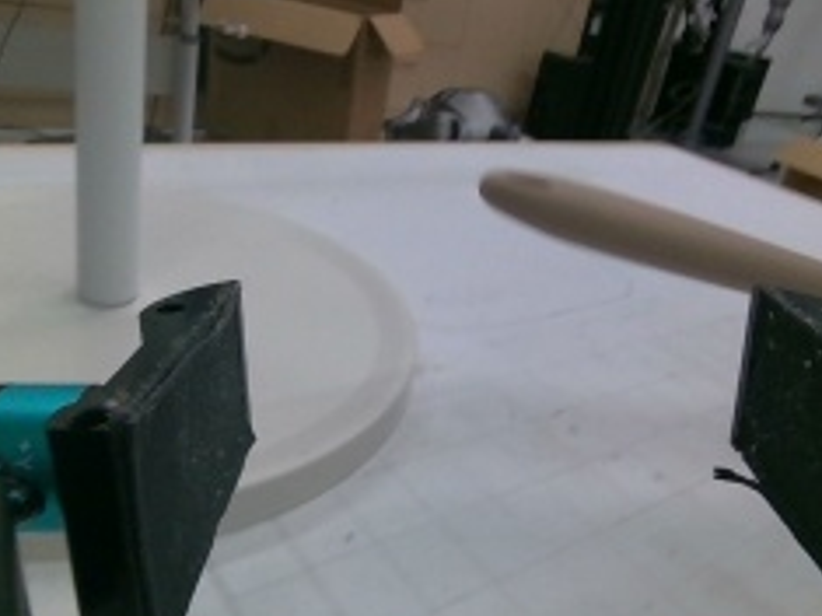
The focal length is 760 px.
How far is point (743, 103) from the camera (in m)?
3.72
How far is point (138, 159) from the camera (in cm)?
23.4
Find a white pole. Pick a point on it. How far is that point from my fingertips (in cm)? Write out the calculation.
Where the fingertips would meet: at (484, 347), depth ≈ 11.4 cm
White pole: at (117, 131), depth ≈ 22.4 cm
Forward = object depth - fingertip depth = 22.4 - 11.4 = 11.0 cm
Right of the fingertips ≈ -9.9 cm
Down from the fingertips ≈ -5.7 cm
Distance = √(forward² + right² + down²) = √(11.0² + (-9.9)² + (-5.7)²) = 15.9 cm
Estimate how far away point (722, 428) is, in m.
0.27
